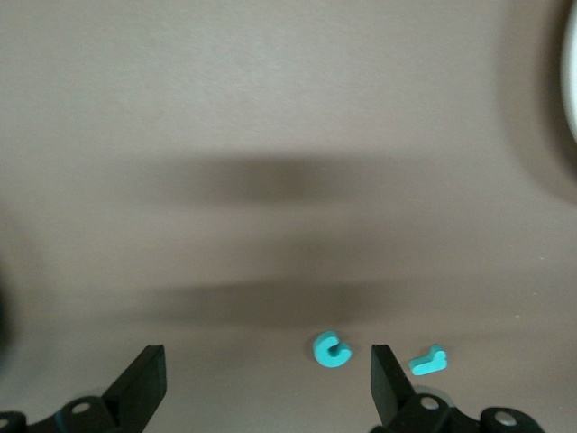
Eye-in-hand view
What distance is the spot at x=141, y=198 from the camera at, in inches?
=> 8.4in.
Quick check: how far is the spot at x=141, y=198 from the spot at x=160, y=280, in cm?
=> 5.5cm.
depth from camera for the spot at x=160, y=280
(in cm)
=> 22.9cm.
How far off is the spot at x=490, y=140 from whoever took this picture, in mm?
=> 216mm.
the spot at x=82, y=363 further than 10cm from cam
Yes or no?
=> Yes.
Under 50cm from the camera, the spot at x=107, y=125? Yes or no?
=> Yes.
